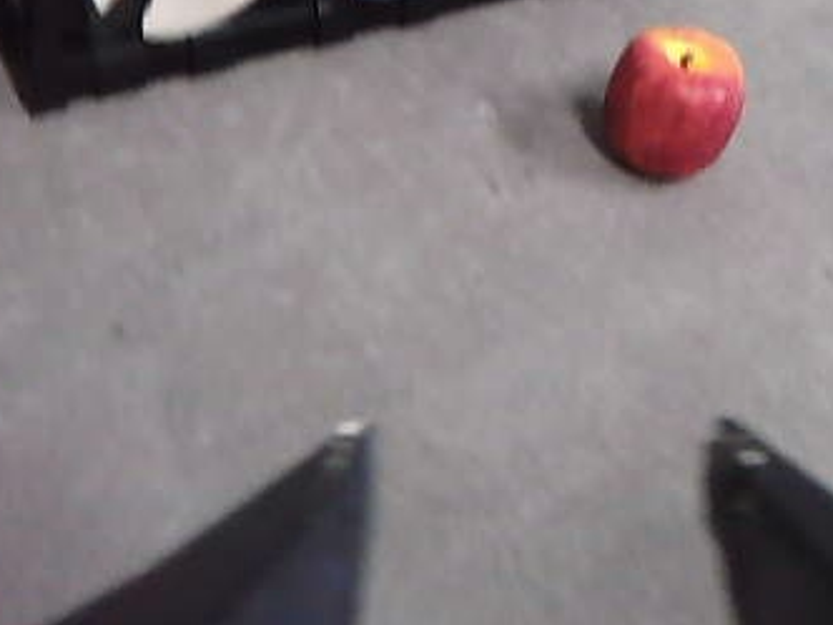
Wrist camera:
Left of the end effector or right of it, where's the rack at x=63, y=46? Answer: It's left for the rack at x=63, y=46.
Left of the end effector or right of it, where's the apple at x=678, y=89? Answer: It's right for the apple at x=678, y=89.
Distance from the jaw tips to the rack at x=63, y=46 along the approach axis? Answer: Close to 374 mm.
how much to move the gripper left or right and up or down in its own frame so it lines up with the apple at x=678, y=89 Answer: It's 67 mm right and 60 mm down.
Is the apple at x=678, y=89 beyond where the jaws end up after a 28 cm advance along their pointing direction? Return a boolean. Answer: true
